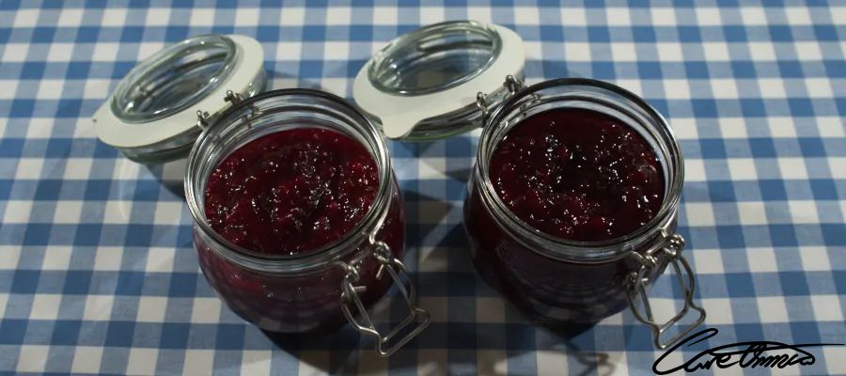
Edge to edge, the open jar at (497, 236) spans 10 cm.
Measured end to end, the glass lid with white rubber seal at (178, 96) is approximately 10 cm.
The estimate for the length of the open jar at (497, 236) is 20 cm.
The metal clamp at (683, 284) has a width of 3 cm.
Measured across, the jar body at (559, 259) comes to 10 cm.
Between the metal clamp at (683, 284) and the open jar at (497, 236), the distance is 9 cm.
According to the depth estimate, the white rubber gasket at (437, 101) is 61 cm from the camera.
